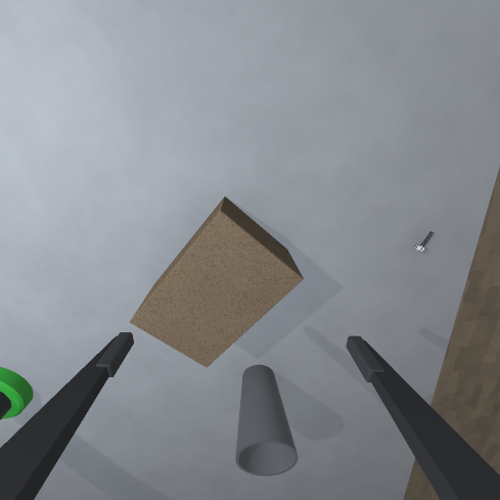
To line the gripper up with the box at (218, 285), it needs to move 18 millimetres to the left.
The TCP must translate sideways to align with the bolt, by 193 millimetres to the right.
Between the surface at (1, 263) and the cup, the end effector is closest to the cup.
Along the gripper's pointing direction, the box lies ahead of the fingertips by 80 millimetres.
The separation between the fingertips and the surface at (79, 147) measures 228 millimetres.
